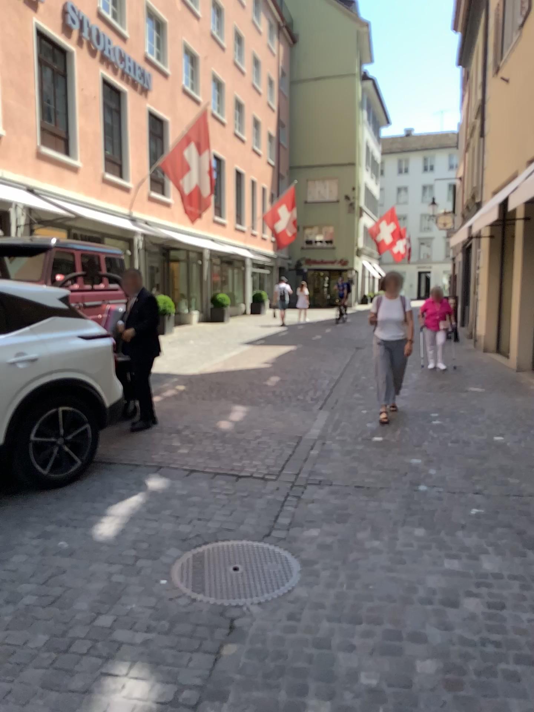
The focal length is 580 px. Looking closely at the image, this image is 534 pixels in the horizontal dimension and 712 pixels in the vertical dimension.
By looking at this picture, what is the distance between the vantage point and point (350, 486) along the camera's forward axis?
4.51m

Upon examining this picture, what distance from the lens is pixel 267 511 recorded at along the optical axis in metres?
4.04

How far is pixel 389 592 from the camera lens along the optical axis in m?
2.95

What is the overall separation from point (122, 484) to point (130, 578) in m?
1.46

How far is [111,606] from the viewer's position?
2.81 meters

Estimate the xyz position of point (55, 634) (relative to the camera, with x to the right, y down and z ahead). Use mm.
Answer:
(-941, 1241, 2584)

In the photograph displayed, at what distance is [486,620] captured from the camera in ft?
8.80

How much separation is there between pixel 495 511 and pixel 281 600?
182 cm

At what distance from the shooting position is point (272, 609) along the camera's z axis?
2.83 metres

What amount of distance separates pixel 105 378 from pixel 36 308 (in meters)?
0.79

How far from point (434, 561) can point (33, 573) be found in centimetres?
219

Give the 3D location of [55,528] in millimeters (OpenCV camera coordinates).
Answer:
(-1338, 1099, 3674)

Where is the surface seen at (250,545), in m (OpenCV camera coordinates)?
(-0.11, 1.14, 3.49)

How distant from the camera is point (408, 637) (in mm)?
2572

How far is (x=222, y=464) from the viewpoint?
496 centimetres

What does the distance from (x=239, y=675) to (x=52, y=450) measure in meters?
2.64

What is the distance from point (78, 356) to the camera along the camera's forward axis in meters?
4.53
